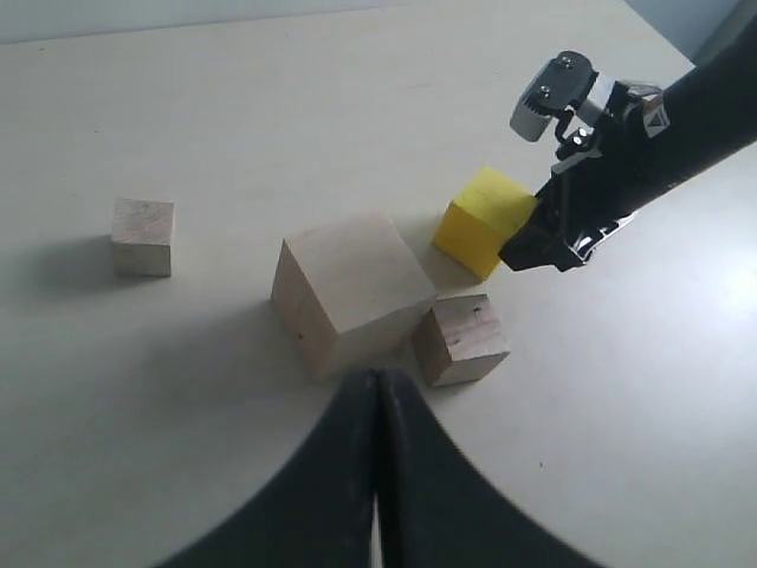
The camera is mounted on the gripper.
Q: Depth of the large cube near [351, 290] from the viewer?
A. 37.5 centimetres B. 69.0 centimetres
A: A
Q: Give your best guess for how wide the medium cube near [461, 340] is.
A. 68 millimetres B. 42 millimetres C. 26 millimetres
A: A
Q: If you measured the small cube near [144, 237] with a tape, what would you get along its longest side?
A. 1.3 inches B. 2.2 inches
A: B
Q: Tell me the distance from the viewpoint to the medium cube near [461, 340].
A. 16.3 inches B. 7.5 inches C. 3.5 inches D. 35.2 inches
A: A
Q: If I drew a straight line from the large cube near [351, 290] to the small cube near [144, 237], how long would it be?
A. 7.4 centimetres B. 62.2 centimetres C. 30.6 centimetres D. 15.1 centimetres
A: D
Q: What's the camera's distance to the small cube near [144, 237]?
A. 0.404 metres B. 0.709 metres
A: A
